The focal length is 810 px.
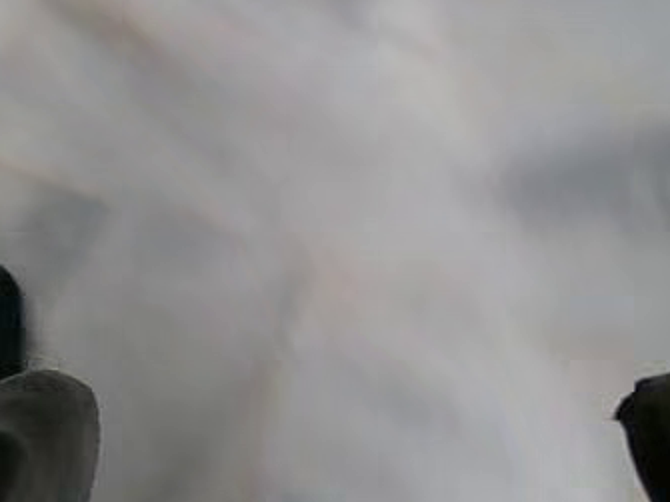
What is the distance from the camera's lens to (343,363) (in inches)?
24.50

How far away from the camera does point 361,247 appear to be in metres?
0.629

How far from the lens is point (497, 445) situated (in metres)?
0.600

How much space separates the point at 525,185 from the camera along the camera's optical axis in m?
0.631

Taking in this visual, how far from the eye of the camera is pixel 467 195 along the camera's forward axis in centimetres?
63.0

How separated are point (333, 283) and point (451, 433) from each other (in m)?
0.144

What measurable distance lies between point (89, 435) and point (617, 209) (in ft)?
1.915

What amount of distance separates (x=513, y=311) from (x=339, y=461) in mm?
173

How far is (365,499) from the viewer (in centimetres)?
60.2

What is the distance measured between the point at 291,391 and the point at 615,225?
27.2 centimetres

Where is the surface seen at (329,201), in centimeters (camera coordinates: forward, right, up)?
(63.5, -0.6, 3.8)

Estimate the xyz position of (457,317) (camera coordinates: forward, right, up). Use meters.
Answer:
(0.619, 0.091, -0.051)

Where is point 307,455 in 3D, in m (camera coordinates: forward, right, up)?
(0.610, -0.022, -0.157)

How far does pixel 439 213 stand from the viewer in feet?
2.063

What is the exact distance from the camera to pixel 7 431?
0.071m

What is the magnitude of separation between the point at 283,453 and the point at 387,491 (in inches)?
3.29

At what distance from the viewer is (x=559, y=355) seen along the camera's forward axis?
1.997 ft
